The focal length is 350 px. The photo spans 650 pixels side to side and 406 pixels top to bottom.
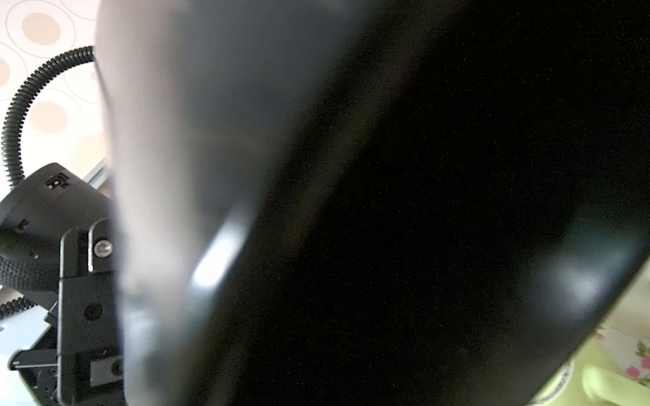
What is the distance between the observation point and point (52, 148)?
2.143ft

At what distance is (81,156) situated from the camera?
0.68 metres

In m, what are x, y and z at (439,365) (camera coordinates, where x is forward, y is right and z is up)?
(0.093, 0.030, -0.040)

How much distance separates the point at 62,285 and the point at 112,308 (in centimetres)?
1.9

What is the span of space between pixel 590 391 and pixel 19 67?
89.0 cm

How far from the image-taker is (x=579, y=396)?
18.5cm

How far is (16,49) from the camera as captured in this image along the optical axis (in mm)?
629

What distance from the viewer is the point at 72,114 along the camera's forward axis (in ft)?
2.20

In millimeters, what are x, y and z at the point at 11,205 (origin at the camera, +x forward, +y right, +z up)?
(186, -165, -1)

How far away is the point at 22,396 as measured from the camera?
0.23 meters

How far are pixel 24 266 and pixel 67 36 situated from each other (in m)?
0.68

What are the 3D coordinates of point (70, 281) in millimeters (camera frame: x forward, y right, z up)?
(137, -99, -28)

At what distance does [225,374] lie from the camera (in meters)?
0.08

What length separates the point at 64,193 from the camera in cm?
19.9

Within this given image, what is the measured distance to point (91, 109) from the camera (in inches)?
26.99

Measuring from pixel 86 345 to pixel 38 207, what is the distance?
95 millimetres

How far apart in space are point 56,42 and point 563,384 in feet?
2.89

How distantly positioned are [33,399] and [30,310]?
0.05m
